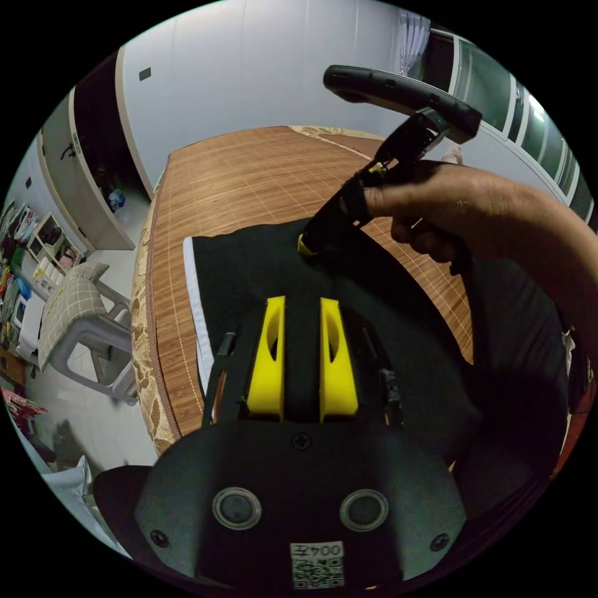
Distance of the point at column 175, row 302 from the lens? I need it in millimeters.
250
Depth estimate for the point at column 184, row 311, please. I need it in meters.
0.244
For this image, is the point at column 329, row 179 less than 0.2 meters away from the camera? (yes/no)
No.
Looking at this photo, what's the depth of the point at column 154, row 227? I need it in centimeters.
34.3
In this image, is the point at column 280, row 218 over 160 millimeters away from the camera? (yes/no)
Yes.
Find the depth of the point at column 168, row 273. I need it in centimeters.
27.5
